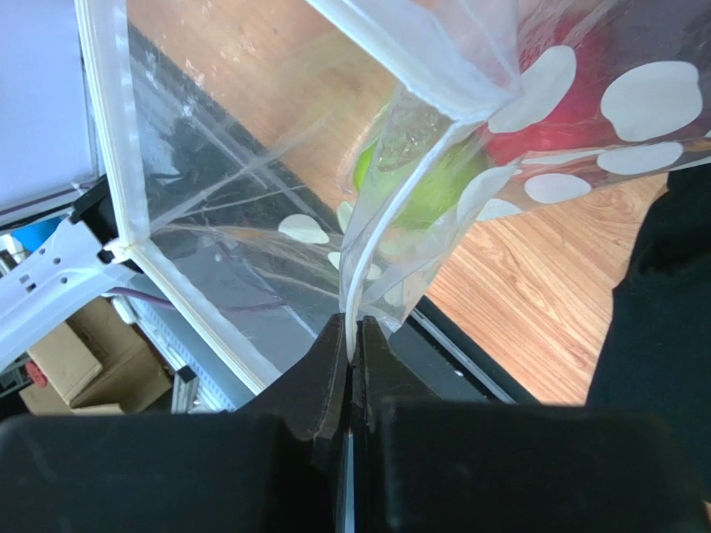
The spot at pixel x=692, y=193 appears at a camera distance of 23.5cm.
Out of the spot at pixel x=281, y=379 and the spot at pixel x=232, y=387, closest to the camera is the spot at pixel x=281, y=379.
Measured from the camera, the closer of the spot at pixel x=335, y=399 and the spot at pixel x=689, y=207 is the spot at pixel x=335, y=399.
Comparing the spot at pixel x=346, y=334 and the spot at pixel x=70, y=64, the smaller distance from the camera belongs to the spot at pixel x=346, y=334.
